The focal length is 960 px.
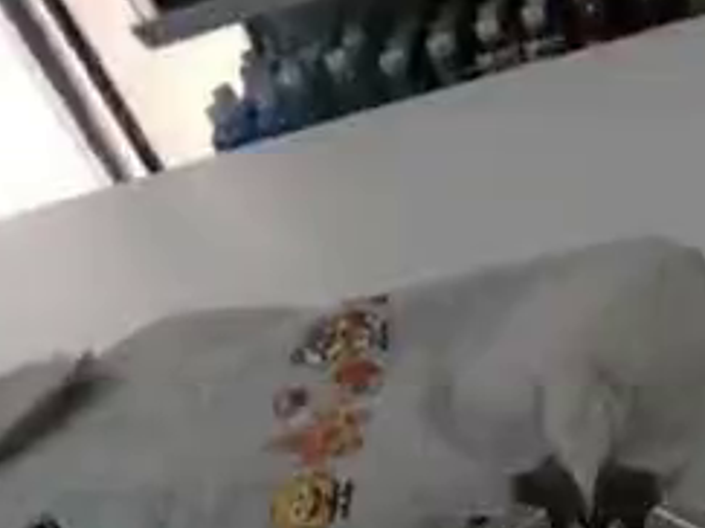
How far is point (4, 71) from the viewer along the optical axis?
94.67 inches

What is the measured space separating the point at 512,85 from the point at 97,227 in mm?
251

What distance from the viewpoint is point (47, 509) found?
13.17 inches

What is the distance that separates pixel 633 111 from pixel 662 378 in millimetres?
201

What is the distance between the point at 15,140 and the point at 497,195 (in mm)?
2284

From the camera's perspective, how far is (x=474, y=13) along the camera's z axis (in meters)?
1.401

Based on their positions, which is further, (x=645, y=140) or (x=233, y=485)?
(x=645, y=140)

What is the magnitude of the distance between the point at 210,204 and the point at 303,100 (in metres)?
0.894

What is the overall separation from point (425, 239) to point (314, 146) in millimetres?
165

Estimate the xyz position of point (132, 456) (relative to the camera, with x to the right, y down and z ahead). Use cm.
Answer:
(-7.1, 6.4, 33.8)

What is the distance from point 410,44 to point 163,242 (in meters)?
0.932

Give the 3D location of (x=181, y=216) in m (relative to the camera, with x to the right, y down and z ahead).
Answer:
(-0.089, -0.026, 0.553)

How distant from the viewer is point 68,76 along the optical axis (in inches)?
91.33

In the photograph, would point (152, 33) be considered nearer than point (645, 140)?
No

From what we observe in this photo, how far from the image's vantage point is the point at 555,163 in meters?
0.413

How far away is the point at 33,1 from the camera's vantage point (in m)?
2.248

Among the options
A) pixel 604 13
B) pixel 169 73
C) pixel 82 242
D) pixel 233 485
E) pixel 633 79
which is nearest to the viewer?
pixel 233 485

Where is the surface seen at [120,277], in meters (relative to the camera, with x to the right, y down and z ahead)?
(-0.113, 0.007, 0.517)

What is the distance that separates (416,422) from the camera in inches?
11.22

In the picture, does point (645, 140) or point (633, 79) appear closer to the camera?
point (645, 140)

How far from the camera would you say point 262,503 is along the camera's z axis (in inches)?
11.44

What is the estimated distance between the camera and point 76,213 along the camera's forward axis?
2.074 ft

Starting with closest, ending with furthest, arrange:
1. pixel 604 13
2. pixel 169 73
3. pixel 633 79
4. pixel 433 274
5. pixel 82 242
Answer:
pixel 433 274, pixel 633 79, pixel 82 242, pixel 604 13, pixel 169 73
